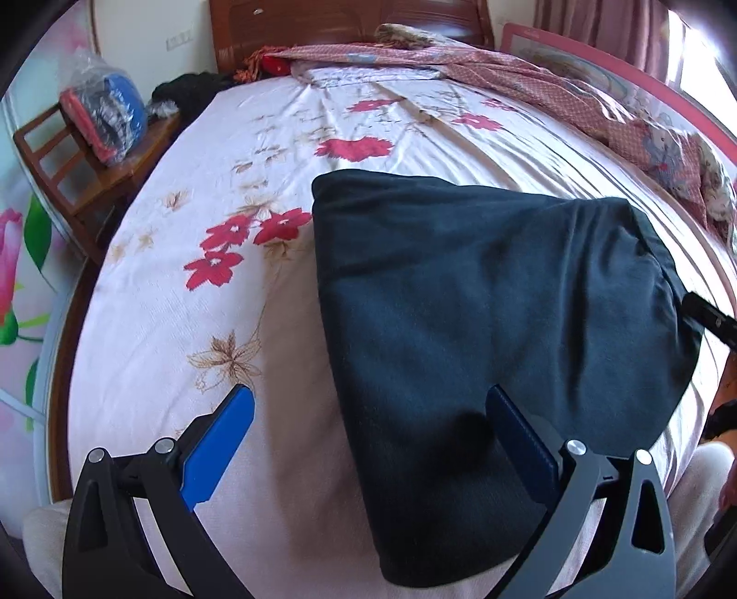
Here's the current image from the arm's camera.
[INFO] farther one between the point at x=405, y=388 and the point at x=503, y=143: the point at x=503, y=143
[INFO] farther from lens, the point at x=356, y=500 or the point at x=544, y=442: the point at x=356, y=500
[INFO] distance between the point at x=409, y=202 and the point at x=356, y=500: 184 mm
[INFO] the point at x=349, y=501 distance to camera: 126 mm
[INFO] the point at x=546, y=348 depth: 128 mm
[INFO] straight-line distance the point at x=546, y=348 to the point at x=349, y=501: 132 mm
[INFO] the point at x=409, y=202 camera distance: 178 mm
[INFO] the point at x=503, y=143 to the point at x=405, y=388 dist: 442 mm
